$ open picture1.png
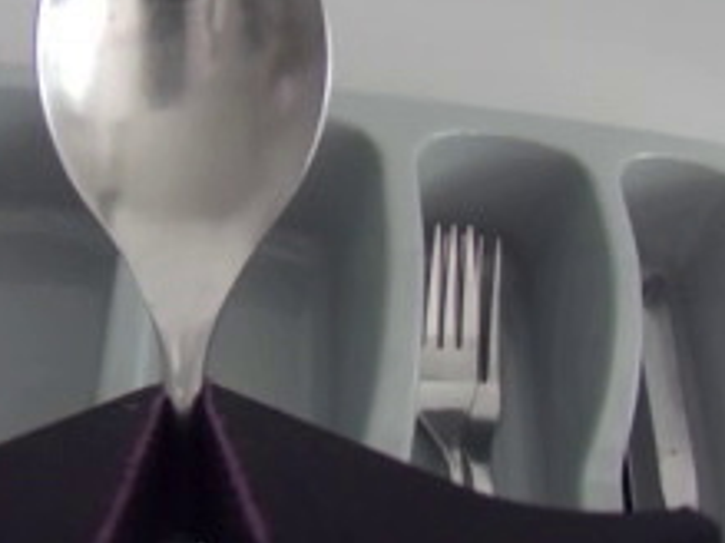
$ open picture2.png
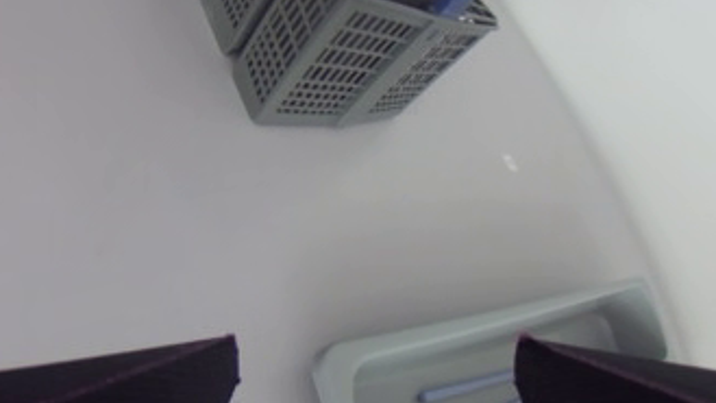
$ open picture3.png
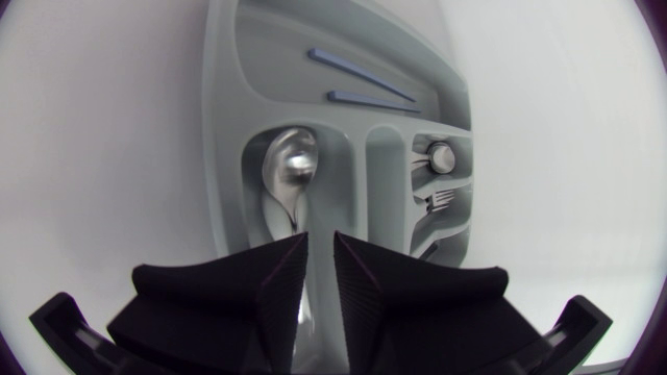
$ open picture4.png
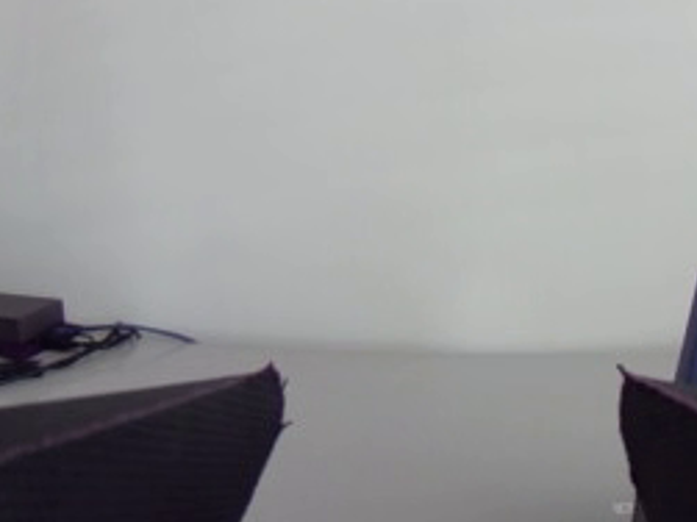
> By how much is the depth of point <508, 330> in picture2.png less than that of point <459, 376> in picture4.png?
42.1 cm
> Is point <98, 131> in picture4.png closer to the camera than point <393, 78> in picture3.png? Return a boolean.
false
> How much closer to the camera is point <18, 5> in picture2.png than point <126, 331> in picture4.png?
58.8 cm
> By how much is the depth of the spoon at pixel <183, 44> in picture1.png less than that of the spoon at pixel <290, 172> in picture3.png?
2.6 cm
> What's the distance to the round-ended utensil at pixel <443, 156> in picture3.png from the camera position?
approx. 29.9 cm
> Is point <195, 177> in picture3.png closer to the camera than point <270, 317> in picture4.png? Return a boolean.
true
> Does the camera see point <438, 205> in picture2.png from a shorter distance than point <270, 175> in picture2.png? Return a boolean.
false
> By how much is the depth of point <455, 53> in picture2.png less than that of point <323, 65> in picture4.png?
44.2 cm
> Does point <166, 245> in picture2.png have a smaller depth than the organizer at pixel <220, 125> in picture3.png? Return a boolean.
false
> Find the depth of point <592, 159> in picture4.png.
approx. 74.7 cm
